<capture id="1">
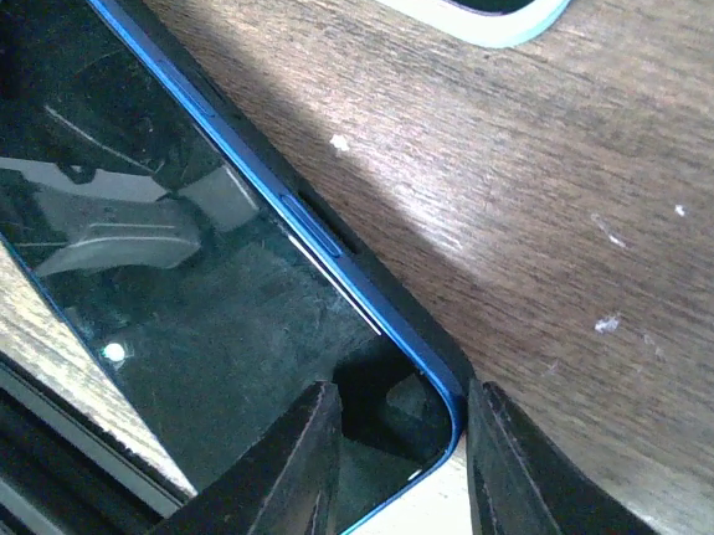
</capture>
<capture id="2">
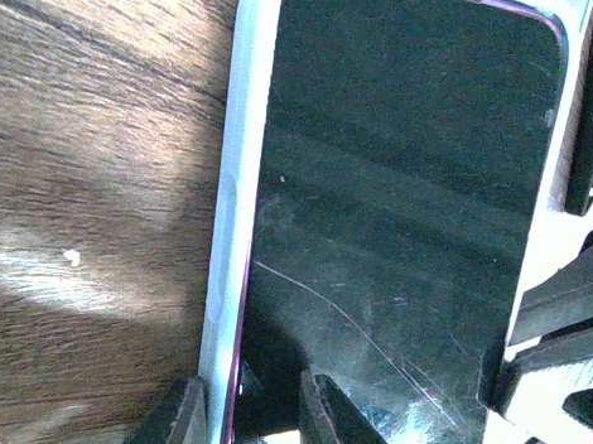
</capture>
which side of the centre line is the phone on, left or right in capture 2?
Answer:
Right.
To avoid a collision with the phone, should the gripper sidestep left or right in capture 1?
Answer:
Right.
